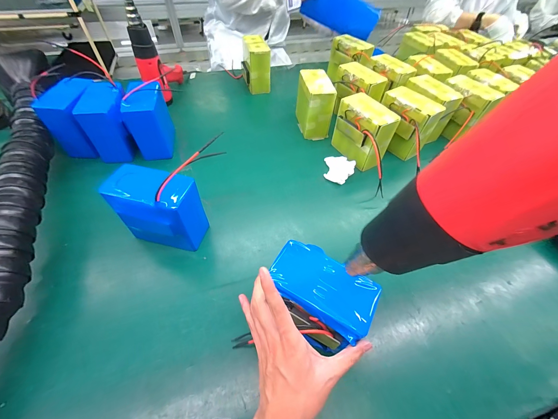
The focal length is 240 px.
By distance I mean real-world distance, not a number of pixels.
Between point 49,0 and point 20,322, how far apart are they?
8.279 feet

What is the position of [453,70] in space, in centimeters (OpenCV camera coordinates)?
(56.4, -44.7, 77.4)

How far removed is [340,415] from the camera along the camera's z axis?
1.141 ft

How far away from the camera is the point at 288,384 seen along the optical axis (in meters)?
0.258

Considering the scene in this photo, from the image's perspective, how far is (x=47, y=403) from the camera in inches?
13.45

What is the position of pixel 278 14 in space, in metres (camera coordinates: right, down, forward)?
(-0.001, -0.834, 1.028)

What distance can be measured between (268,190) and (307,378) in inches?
16.56

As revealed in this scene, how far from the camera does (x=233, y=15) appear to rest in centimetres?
101.2

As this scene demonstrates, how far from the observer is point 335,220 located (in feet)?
1.853

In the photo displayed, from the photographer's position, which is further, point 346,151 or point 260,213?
point 346,151

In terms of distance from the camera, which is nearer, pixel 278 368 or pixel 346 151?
pixel 278 368

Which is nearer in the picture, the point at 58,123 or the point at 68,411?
the point at 68,411

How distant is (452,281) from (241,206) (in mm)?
466

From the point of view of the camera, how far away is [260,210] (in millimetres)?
569

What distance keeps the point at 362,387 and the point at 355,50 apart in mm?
967

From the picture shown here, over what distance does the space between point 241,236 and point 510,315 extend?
1.739 feet

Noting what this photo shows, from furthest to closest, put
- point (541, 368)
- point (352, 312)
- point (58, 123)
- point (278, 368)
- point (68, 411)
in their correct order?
1. point (58, 123)
2. point (541, 368)
3. point (68, 411)
4. point (352, 312)
5. point (278, 368)

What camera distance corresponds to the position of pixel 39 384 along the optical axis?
13.81 inches

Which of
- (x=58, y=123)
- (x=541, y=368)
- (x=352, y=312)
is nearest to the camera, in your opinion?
(x=352, y=312)

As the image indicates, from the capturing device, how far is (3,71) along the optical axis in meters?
0.600

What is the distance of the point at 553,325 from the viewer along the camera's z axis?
432 mm

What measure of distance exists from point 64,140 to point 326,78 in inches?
27.60

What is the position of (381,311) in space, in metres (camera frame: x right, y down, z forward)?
(0.185, 0.184, 0.434)
